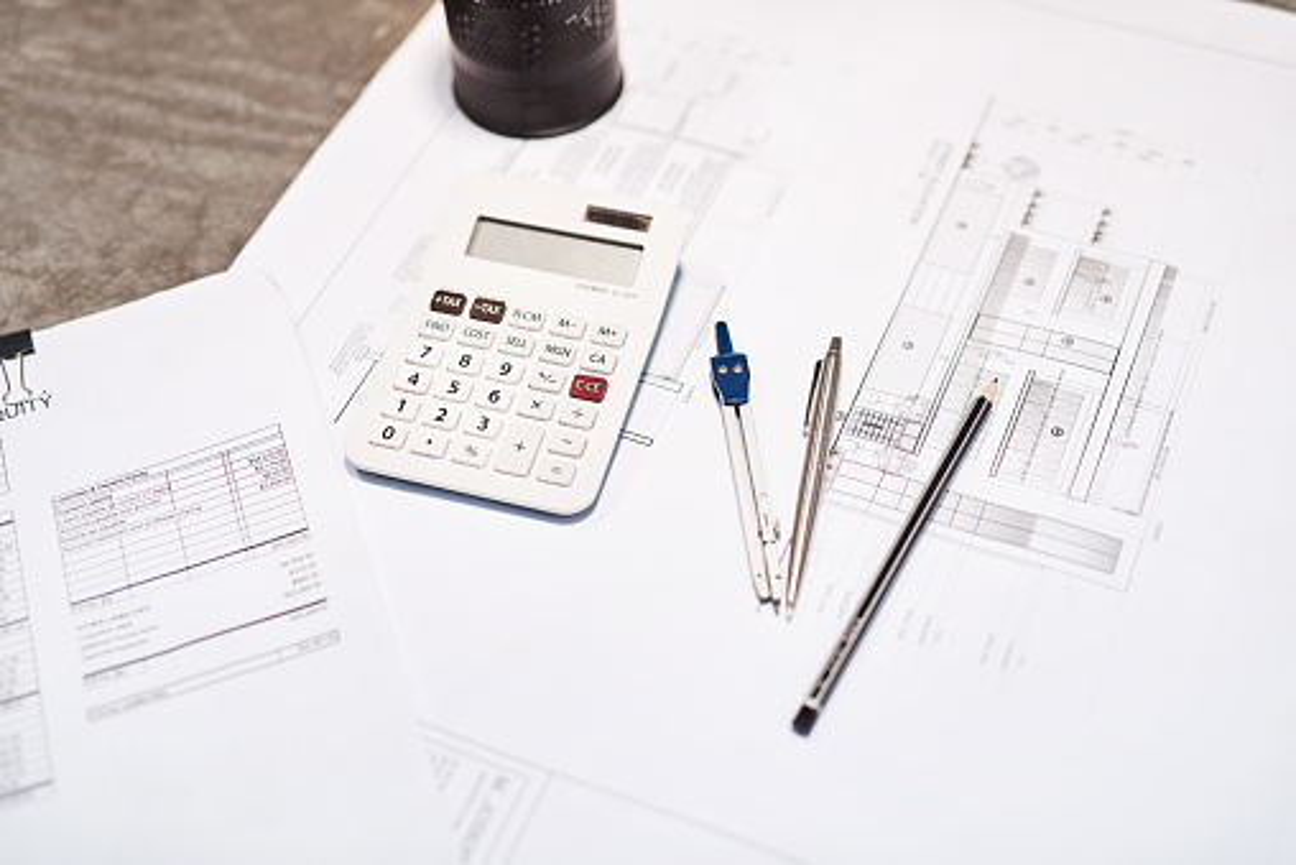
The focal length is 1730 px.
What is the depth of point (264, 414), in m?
0.73
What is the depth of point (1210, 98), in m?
0.83
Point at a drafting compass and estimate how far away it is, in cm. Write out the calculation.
Location: (746, 465)
Edge pixels: (720, 322), (776, 606)
Size in the image = √((776 − 720)² + (606 − 322)²) = 289 px
Real size ≈ 11.8 cm
Depth = focal length × real size / size in the image = 1730 × 11.8 / 289 = 70.6 cm
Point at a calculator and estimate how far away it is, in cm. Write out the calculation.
Location: (521, 343)
Edge pixels: (429, 486), (616, 195)
Size in the image = √((616 − 429)² + (486 − 195)²) = 346 px
Real size ≈ 14.6 cm
Depth = focal length × real size / size in the image = 1730 × 14.6 / 346 = 73.0 cm
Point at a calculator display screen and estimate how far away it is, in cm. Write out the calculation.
Location: (554, 251)
Edge pixels: (473, 236), (636, 266)
Size in the image = √((636 − 473)² + (266 − 236)²) = 166 px
Real size ≈ 7.2 cm
Depth = focal length × real size / size in the image = 1730 × 7.2 / 166 = 75.0 cm
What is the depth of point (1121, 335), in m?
0.74
